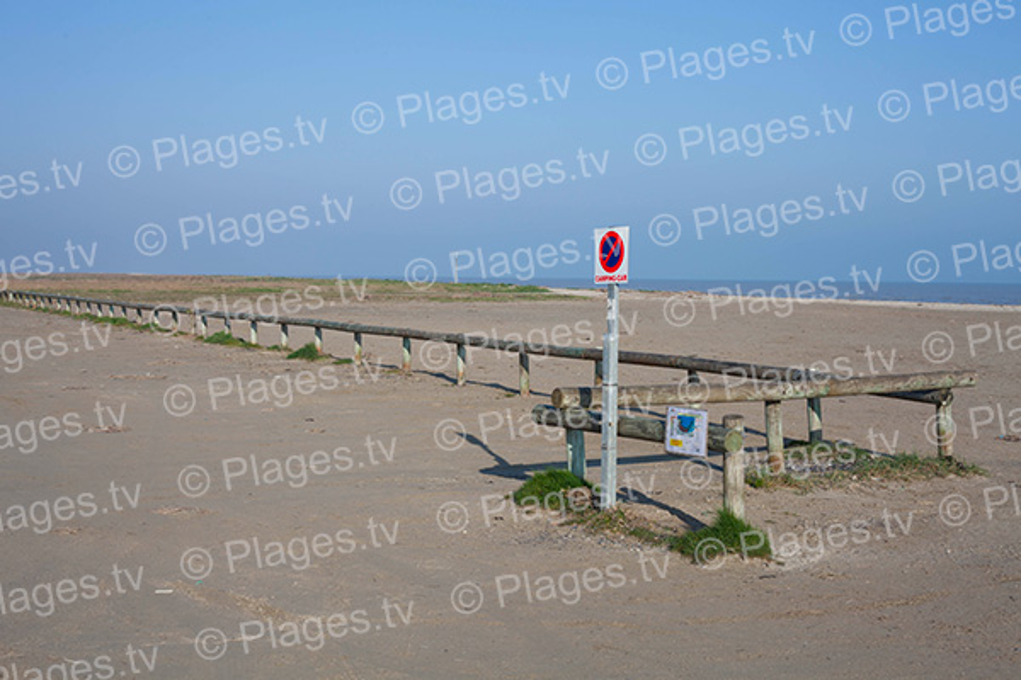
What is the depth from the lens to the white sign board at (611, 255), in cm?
653.5
